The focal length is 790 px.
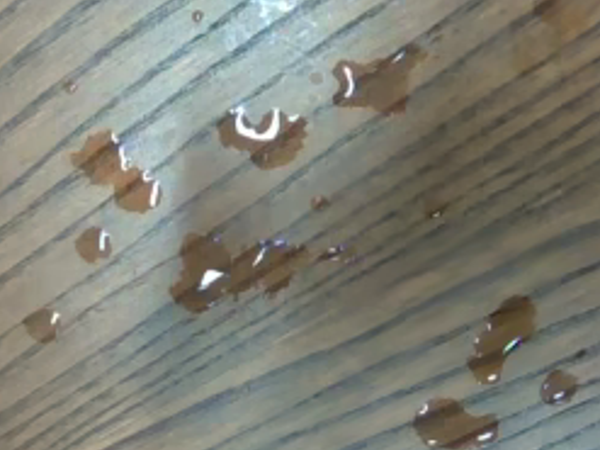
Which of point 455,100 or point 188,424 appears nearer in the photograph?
point 455,100

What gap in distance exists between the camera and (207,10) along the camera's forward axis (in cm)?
18.4

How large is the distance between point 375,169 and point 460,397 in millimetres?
61

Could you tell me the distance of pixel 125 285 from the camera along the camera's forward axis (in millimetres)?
200

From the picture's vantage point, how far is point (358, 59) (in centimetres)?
18.4

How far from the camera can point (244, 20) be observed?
0.184 m

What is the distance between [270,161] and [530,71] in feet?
0.207

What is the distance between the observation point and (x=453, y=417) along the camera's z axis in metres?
0.200

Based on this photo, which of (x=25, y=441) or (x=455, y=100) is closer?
(x=455, y=100)

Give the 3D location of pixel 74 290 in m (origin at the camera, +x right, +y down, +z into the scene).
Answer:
(-0.059, 0.017, 0.201)

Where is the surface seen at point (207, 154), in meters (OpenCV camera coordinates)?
(-0.023, -0.017, 0.191)

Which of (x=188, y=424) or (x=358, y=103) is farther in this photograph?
(x=188, y=424)

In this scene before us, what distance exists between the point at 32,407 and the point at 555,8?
0.164m

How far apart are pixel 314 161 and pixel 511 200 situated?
0.047m

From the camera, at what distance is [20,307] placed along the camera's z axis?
204 millimetres

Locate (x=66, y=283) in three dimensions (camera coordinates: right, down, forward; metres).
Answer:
(-0.061, 0.015, 0.201)

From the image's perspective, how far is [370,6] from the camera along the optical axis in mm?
181

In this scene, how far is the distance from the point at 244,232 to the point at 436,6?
0.070 meters

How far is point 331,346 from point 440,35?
0.079 metres

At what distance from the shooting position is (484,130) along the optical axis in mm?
185

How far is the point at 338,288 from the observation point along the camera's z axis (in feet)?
0.642
